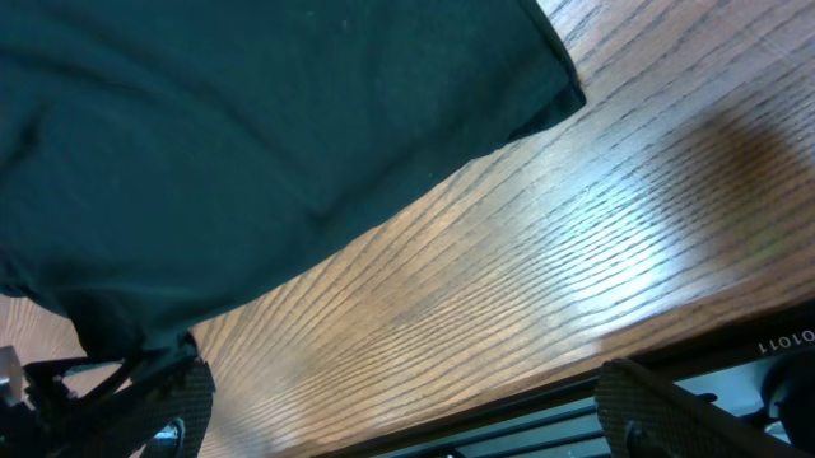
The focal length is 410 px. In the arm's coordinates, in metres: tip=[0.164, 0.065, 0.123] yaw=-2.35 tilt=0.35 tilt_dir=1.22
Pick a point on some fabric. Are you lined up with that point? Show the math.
Fabric: pixel (227, 129)
Where the gripper would land: (492, 157)
Error right in the picture ≈ -0.160 m
Error up in the picture ≈ -0.005 m, ignoring height (the point only appears above the landing spot because of the viewpoint)
Picture right, in the arm's axes = (cos(yaw), sin(yaw)) = (cos(-2.35), sin(-2.35)) = (-0.703, -0.711)
Picture up, in the arm's axes = (-sin(yaw), cos(yaw)) = (0.711, -0.703)
Move = error right · picture right + error up · picture up = -0.160 · (-0.703, -0.711) + (-0.005) · (0.711, -0.703) = (0.109, 0.117) m
Goal = tip + move = (0.164, 0.065) + (0.109, 0.117) = (0.273, 0.182) m
Distance to move = √(0.109² + 0.117²) = 0.160 m
Lined up (within 0.02 m)? 0.160 ≥ 0.02, so no
